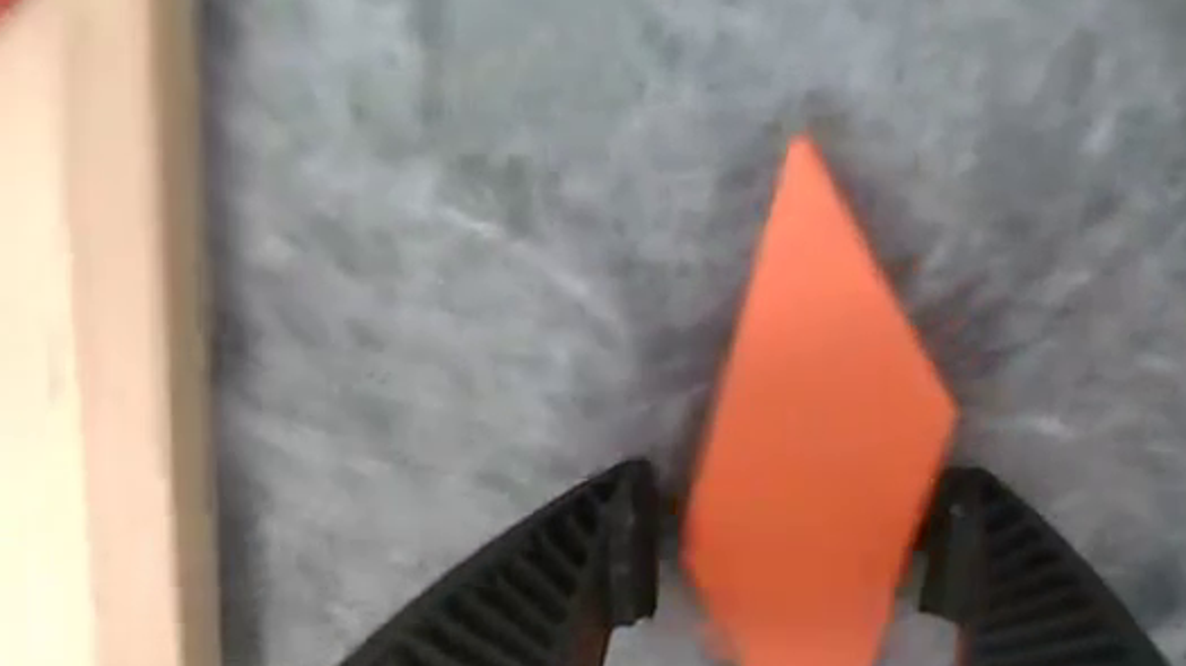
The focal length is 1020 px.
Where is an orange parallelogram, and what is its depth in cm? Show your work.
Location: (816, 448)
Endpoints: (703, 431), (930, 497)
Size in the image = √((930 − 703)² + (497 − 431)²) = 236 px
Real size ≈ 2.6 cm
Distance = focal length × real size / size in the image = 1020 × 2.6 / 236 = 11.2 cm
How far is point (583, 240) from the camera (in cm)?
11.8
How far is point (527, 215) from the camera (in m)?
0.12
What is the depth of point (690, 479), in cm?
12.1
